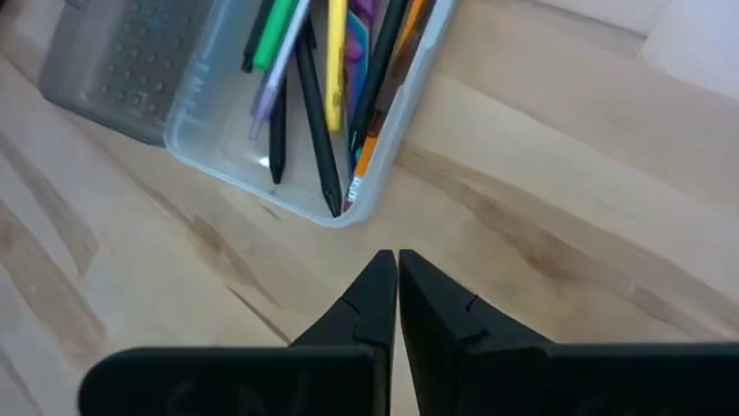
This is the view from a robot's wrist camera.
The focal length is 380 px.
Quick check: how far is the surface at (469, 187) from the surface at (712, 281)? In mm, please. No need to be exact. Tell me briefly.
Close to 107 millimetres.
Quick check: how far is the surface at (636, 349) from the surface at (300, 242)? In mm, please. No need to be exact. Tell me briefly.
Close to 200 millimetres.
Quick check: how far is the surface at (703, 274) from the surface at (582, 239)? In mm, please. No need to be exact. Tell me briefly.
Close to 47 millimetres.
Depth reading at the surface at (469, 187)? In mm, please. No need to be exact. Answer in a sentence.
The camera is 194 millimetres from the surface at (469, 187).
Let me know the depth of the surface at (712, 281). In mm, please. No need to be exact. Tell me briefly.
155 millimetres, roughly.
